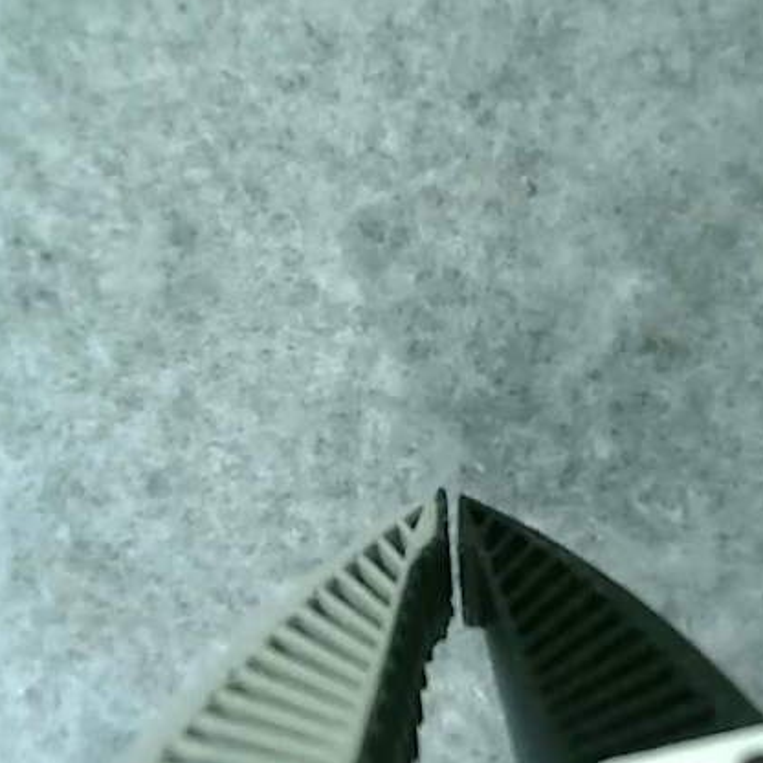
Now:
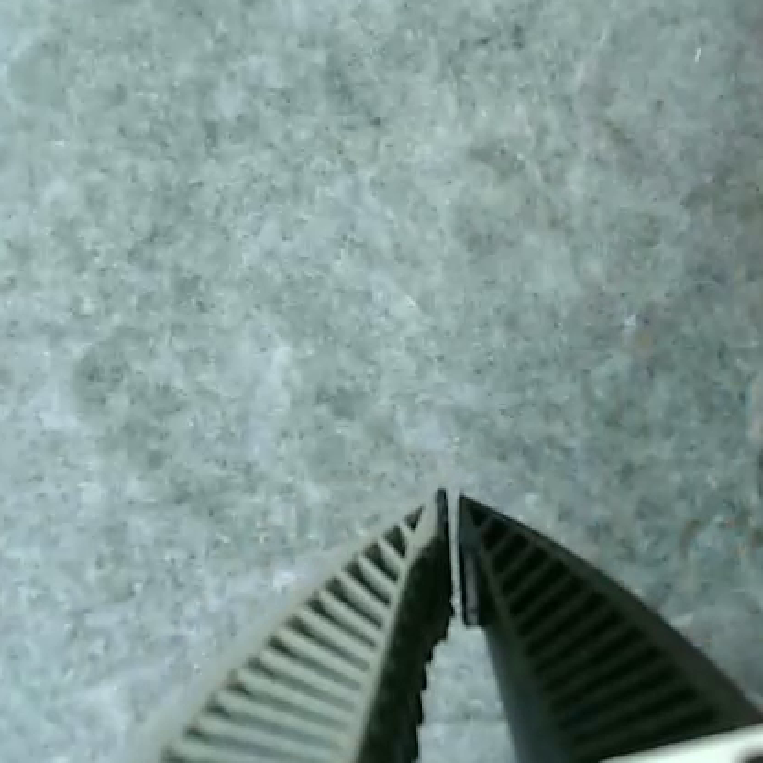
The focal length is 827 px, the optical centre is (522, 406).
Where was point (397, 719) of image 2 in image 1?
on the gripper
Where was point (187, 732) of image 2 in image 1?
on the gripper
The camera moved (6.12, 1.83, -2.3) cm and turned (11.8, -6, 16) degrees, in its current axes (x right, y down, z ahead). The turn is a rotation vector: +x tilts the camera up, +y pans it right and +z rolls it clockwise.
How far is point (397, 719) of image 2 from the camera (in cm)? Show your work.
In image 1: it moves with the camera, so can't triangulate
Depth by eye ≈ 9.2 cm
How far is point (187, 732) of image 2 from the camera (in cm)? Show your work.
In image 1: it moves with the camera, so can't triangulate
Depth by eye ≈ 8.3 cm
